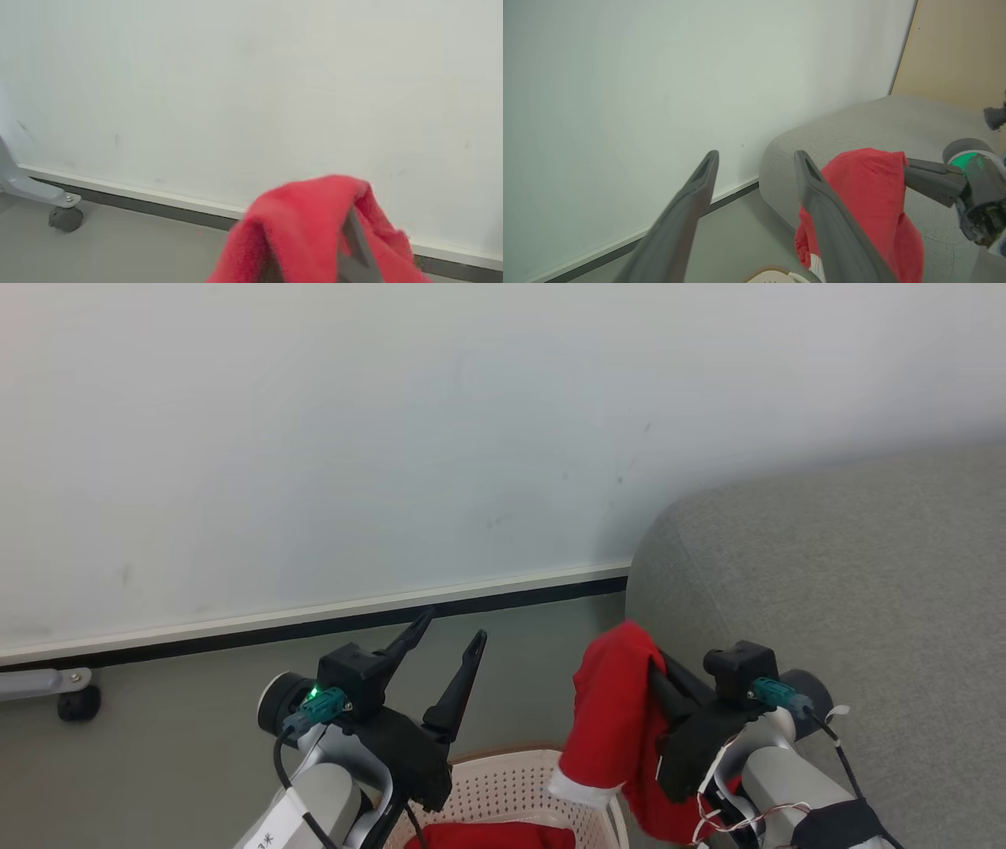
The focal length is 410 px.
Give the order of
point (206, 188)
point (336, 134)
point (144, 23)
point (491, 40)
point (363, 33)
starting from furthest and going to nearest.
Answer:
point (206, 188) → point (144, 23) → point (336, 134) → point (363, 33) → point (491, 40)

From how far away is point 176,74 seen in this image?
75.1 centimetres

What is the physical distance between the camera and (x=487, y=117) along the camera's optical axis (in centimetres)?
51.9

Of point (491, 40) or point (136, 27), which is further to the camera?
point (136, 27)

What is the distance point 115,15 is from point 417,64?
505mm

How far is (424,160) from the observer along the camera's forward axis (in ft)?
1.94

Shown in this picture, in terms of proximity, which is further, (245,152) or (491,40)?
(245,152)

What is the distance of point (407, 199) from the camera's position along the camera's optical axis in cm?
63.5

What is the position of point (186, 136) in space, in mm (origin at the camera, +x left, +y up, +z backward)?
(118, 7, -804)

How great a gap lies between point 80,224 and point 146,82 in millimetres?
388

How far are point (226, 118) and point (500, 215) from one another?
0.49 m

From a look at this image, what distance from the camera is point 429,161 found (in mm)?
589

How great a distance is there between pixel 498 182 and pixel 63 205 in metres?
0.86

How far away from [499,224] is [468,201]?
0.06 m

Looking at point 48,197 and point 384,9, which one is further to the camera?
point 48,197

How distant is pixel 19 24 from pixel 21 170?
36.7cm

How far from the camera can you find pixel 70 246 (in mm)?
904

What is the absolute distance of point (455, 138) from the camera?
555mm

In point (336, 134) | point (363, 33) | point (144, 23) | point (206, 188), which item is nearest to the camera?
point (363, 33)

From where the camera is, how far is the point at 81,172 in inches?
39.48

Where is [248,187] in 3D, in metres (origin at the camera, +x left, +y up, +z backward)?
(0.006, -0.091, -0.789)

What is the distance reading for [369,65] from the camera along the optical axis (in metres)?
0.57

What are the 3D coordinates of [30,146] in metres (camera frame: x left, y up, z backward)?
(0.504, -0.017, -1.044)
